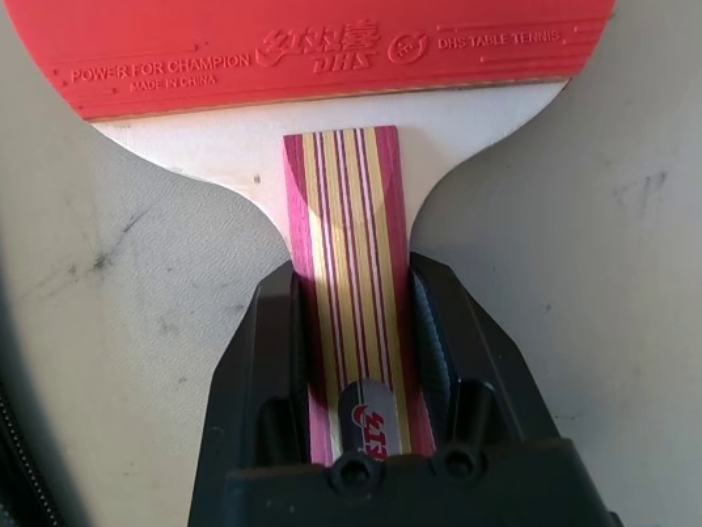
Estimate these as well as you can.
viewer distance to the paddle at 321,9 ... 10.9 centimeters
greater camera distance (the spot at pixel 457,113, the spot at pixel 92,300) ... the spot at pixel 92,300
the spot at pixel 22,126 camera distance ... 13.3 centimeters
